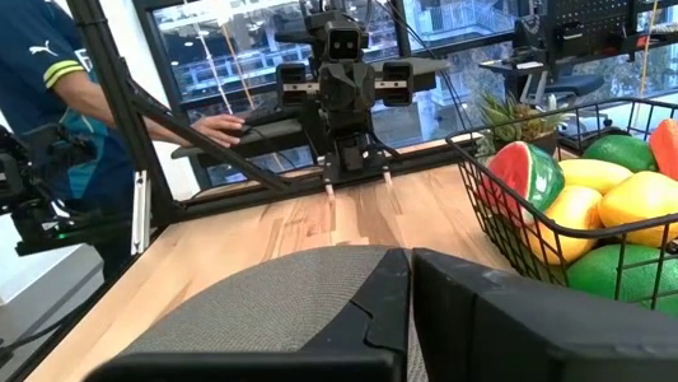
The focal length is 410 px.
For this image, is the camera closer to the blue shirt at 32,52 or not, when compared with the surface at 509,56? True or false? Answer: True
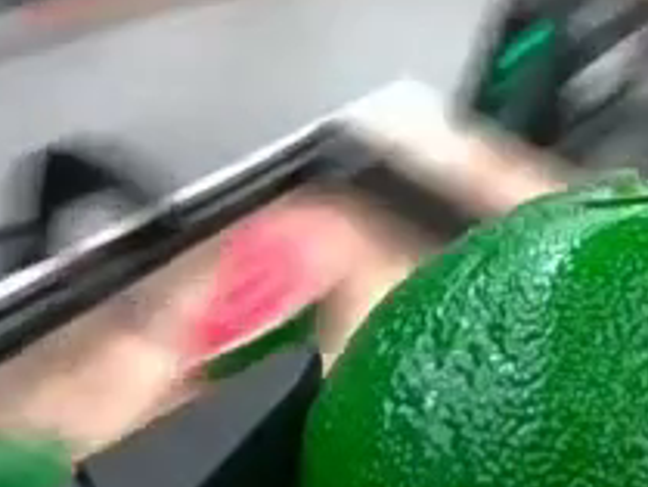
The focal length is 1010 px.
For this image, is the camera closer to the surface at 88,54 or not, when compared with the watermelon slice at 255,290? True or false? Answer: False
